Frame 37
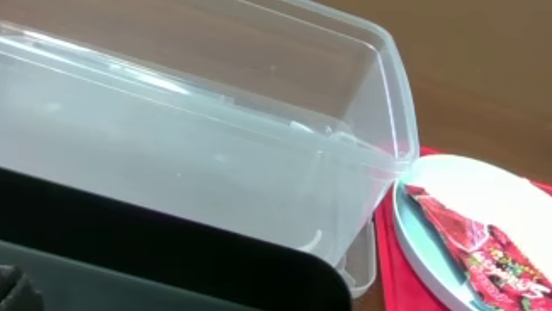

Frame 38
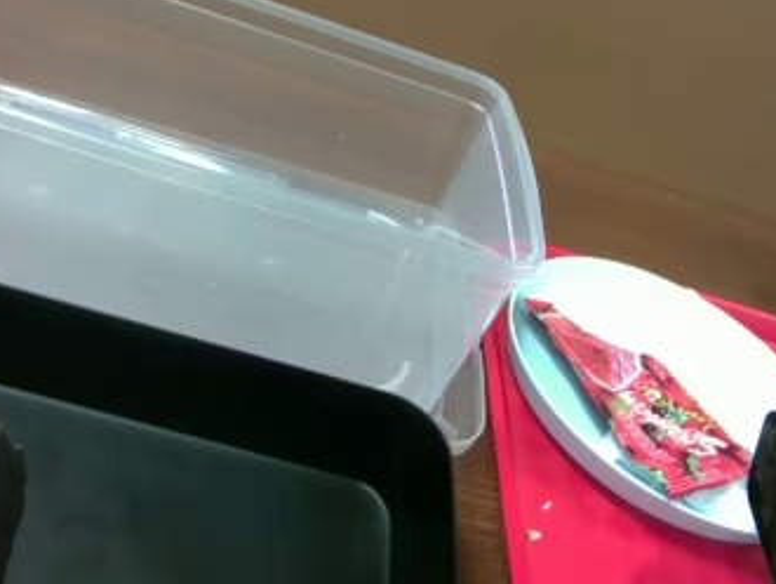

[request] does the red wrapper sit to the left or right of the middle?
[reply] right
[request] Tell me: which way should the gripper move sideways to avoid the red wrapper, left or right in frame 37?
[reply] left
